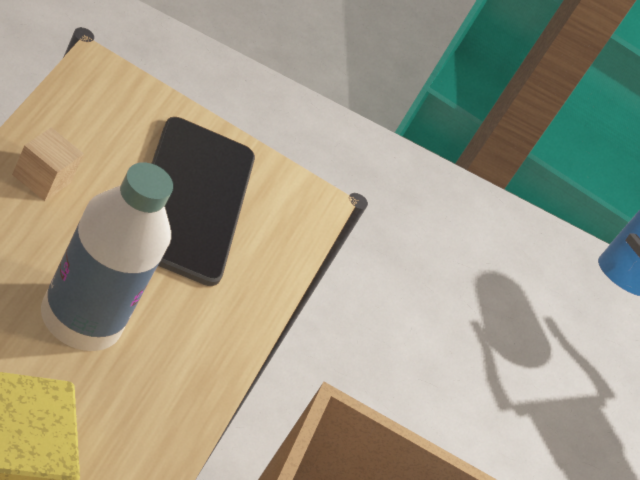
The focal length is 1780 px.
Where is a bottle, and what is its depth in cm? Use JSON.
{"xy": [109, 260], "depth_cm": 110.4}
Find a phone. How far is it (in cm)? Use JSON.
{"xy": [201, 197], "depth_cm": 129.2}
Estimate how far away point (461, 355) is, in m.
1.91
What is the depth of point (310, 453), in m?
1.54
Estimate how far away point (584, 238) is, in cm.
213.1
